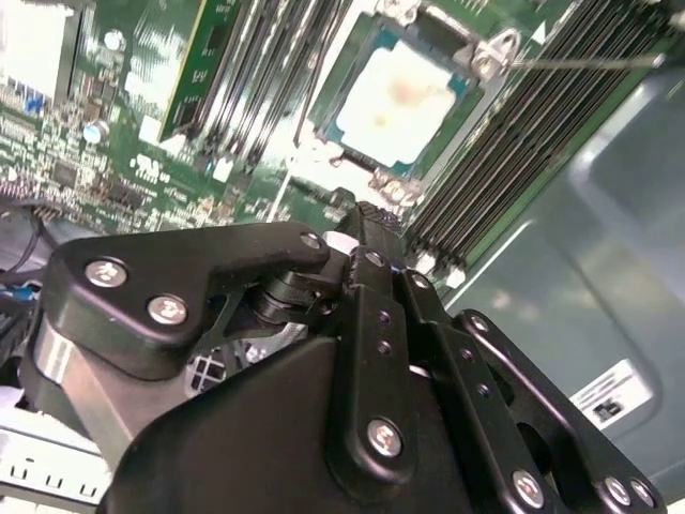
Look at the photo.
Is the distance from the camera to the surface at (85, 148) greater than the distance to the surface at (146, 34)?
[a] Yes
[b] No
a
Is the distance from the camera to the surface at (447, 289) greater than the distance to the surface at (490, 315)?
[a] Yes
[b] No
a
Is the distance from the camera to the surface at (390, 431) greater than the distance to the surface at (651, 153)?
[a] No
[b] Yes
a
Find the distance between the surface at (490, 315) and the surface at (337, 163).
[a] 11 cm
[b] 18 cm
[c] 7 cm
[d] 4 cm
a
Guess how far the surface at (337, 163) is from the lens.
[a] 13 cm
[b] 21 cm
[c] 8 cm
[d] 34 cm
b
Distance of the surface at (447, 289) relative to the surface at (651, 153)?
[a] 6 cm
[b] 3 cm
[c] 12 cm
c
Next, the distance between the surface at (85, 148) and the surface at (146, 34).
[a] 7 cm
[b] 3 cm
a
